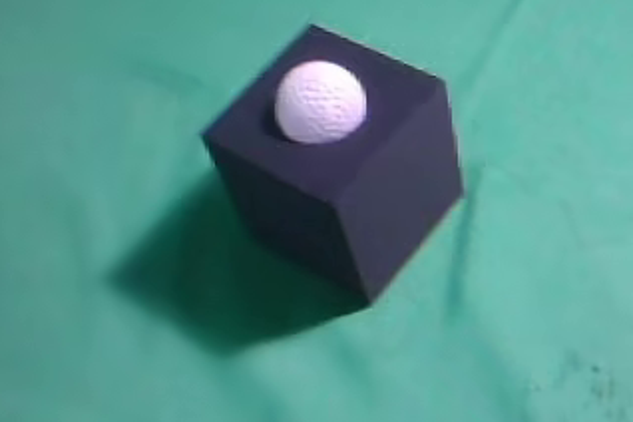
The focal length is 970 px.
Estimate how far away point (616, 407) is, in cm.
41.7
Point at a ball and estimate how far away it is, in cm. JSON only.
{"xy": [321, 98], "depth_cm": 42.3}
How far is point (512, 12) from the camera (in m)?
0.566
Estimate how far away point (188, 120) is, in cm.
56.7
